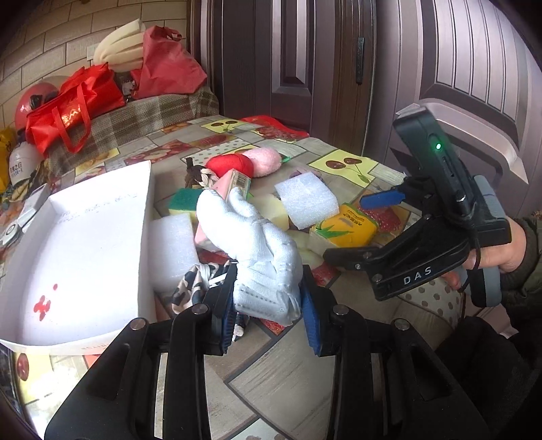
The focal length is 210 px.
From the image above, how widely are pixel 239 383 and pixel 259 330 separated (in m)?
0.048

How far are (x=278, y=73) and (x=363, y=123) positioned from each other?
477mm

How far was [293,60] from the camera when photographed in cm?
63.5

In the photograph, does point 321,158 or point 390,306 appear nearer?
point 390,306

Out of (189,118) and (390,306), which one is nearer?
(390,306)

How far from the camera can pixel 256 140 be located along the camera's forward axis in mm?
469

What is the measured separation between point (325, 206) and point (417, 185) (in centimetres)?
10.8

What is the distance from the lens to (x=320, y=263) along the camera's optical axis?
199 millimetres

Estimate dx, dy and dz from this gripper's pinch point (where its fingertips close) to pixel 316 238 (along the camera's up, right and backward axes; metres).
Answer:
(0.019, 0.046, -0.065)

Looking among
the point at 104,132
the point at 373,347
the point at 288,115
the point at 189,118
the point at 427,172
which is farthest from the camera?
the point at 288,115

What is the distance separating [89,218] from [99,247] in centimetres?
9.1

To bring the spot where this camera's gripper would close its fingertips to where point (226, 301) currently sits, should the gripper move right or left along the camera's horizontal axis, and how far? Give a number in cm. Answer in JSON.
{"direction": "left", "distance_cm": 1.8}

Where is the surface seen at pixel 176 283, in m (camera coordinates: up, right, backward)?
(-0.053, -0.079, -0.161)

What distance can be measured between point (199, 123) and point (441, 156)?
68.1cm

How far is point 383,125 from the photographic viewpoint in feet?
1.745

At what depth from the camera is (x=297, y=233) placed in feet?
0.756

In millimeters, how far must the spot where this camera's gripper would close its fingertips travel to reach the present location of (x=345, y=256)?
67

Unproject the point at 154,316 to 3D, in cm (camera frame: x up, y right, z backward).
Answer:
(-7.7, -9.3, -13.9)

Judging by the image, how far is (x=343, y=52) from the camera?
397 mm

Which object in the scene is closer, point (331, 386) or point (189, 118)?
point (331, 386)

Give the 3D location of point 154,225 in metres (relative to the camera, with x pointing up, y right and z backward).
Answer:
(-0.004, -0.126, -0.206)

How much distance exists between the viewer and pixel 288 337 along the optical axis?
145mm

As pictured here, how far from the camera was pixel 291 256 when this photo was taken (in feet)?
0.324

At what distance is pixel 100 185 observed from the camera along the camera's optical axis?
281 millimetres

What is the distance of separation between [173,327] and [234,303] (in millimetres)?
32

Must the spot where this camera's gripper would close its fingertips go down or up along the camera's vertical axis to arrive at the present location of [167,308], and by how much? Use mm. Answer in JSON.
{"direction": "down", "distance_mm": 41}

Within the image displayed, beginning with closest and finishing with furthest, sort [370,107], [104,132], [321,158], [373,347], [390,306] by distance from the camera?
[373,347]
[390,306]
[321,158]
[370,107]
[104,132]
